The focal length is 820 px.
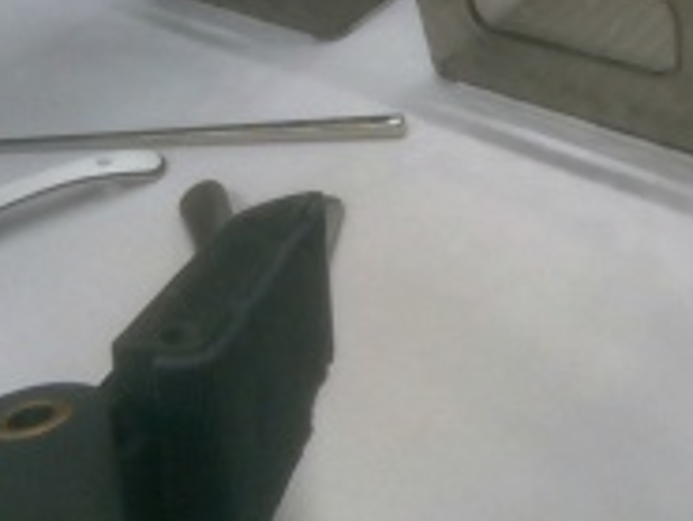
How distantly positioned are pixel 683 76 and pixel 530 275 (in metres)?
0.078

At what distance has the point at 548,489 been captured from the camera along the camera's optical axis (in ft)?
0.641

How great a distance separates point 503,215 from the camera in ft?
0.867

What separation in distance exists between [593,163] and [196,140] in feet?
0.535

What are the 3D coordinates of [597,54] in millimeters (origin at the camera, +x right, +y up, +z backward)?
(83, 69, -258)

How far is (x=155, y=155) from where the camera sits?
1.108 feet

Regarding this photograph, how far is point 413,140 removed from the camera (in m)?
0.306

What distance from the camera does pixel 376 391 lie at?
0.231 metres

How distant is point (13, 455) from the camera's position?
6.8cm

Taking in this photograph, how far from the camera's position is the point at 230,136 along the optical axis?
1.118 ft

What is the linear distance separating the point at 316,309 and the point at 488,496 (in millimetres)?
120

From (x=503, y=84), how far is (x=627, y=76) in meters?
0.061

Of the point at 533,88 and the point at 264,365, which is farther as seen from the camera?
the point at 533,88

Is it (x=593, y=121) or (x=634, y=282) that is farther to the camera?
(x=593, y=121)

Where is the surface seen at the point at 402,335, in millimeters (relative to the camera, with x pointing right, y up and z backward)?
(17, -22, -242)

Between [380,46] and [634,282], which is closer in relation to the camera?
[634,282]

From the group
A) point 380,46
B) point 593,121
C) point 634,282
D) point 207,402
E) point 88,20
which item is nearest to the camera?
point 207,402

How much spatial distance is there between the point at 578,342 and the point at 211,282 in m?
0.160

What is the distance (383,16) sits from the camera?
379 millimetres

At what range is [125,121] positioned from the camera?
371mm

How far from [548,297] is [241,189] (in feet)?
0.427

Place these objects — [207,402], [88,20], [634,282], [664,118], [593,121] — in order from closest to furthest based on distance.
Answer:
[207,402] → [634,282] → [664,118] → [593,121] → [88,20]

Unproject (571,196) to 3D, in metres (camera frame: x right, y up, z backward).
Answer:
(0.074, 0.021, -0.262)
